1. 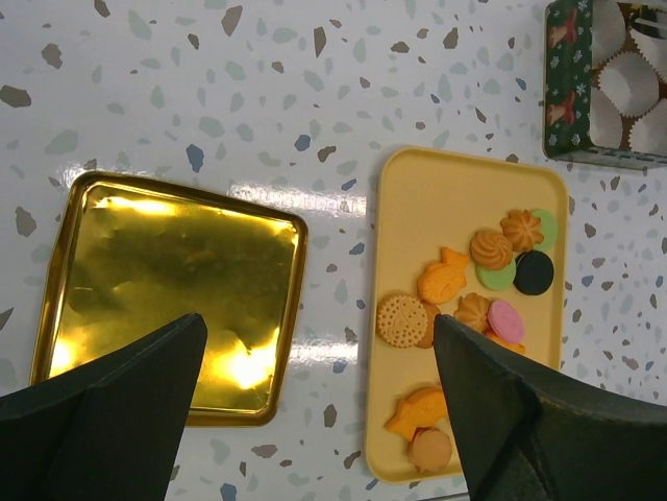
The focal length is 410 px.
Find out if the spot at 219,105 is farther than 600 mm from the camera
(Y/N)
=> N
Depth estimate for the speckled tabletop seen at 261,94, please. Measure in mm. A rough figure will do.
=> The speckled tabletop seen at 261,94 sits about 334 mm away.
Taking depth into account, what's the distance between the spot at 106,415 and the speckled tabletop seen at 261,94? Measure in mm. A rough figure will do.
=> Around 301 mm.
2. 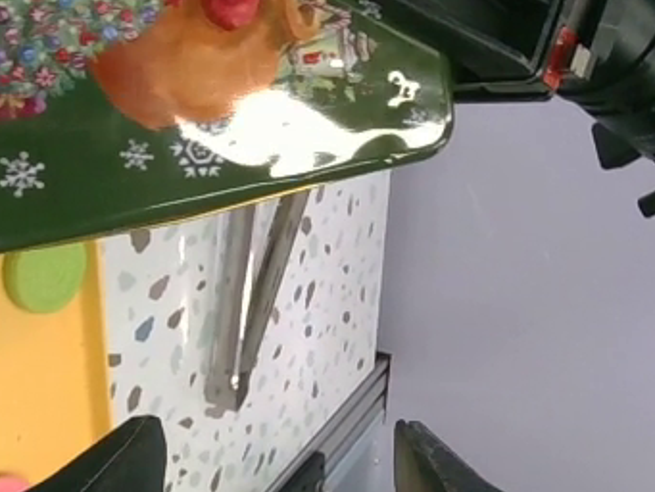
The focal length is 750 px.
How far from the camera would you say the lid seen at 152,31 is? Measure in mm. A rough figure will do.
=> 217 mm.
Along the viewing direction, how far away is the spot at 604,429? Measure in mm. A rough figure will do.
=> I'd say 823 mm.
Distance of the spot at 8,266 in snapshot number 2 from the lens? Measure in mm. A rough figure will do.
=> It's about 327 mm away.
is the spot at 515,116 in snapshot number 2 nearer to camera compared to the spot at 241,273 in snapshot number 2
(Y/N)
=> N
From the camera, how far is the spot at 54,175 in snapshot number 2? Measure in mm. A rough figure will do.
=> I'd say 215 mm.
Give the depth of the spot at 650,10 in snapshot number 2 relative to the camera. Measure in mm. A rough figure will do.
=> 275 mm from the camera.
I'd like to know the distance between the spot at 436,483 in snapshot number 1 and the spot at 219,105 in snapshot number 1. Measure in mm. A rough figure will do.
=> Best guess: 398 mm.
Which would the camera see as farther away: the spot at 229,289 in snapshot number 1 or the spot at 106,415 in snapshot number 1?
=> Looks like the spot at 229,289 in snapshot number 1.
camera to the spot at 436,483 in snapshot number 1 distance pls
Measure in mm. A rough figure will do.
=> Estimated at 394 mm.
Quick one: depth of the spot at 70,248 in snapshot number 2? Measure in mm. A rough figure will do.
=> The camera is 355 mm from the spot at 70,248 in snapshot number 2.
